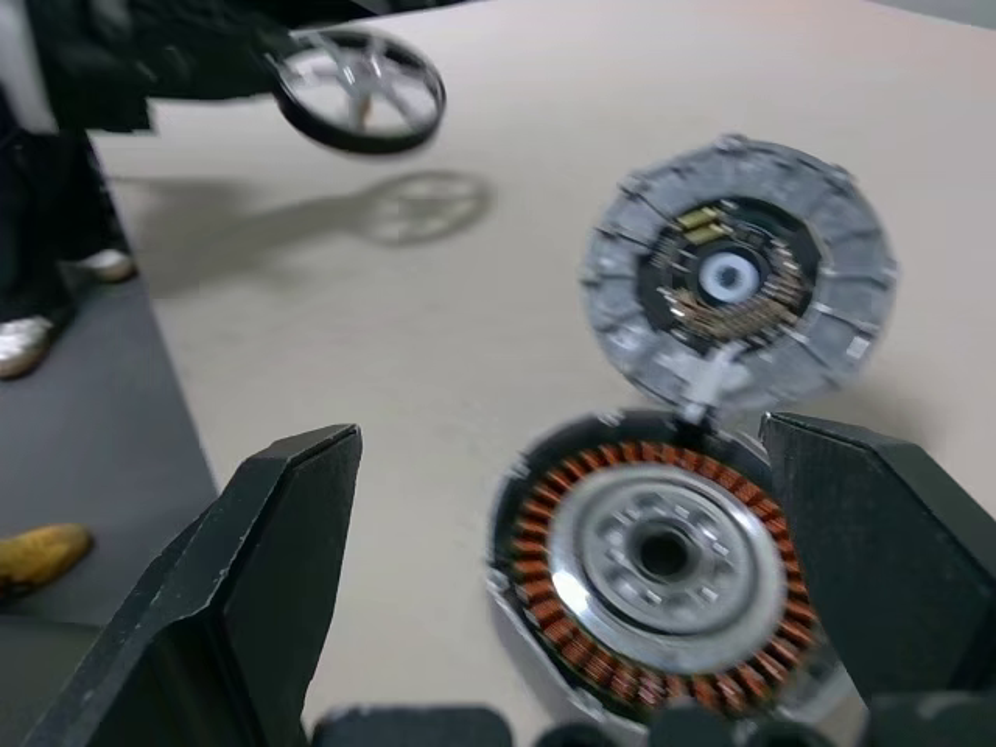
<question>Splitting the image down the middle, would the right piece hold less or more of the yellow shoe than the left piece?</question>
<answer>less</answer>
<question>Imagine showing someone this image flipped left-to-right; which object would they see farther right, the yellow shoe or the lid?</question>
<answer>the yellow shoe</answer>
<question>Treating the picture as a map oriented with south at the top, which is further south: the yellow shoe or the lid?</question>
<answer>the lid</answer>
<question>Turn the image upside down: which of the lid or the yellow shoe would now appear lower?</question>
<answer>the lid</answer>
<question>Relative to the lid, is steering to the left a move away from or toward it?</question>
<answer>away from</answer>
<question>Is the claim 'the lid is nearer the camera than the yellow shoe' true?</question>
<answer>yes</answer>
